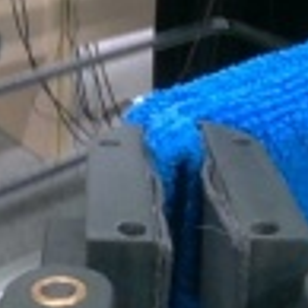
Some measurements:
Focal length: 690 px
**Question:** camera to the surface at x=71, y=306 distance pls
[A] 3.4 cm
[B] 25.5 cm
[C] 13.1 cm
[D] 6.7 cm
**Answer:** D

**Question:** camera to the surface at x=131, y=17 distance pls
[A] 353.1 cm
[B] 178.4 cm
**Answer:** B

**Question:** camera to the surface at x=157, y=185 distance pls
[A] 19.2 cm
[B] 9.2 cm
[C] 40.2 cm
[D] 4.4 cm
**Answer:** B

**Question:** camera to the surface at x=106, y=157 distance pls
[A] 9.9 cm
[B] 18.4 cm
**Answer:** A

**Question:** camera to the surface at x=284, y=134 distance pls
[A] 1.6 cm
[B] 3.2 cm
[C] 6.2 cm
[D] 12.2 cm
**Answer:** D

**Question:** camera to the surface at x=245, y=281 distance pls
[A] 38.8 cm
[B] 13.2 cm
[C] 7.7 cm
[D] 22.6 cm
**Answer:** C

